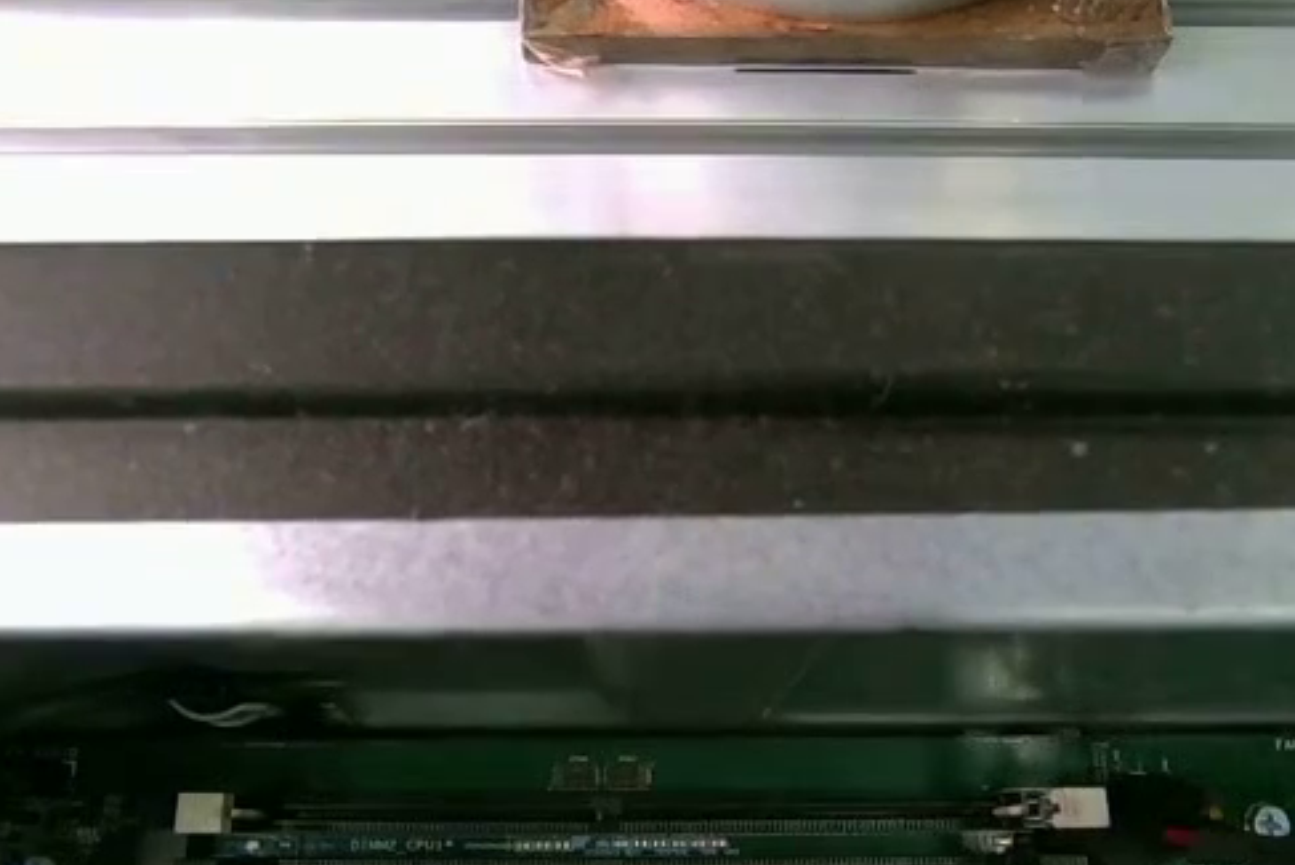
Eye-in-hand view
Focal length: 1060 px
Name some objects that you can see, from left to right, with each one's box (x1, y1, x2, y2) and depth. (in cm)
- black RAM slot: [189, 817, 973, 862], 18.2 cm
- black RAM slot: [612, 806, 997, 838], 18.3 cm

